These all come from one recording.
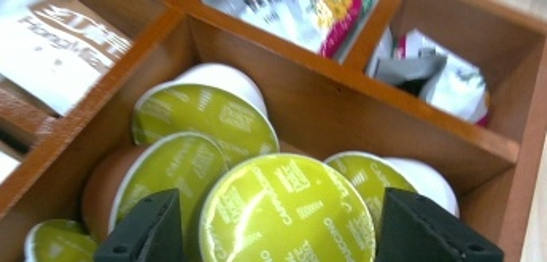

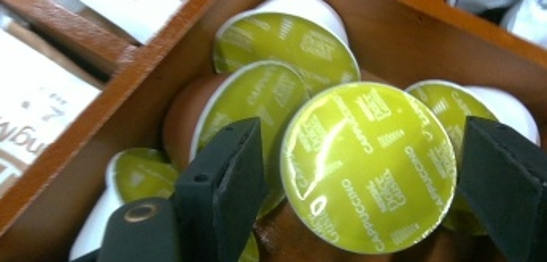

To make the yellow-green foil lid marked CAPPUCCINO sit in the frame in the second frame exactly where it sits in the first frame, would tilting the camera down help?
No

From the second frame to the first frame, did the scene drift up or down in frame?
Down

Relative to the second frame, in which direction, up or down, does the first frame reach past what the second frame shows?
Up

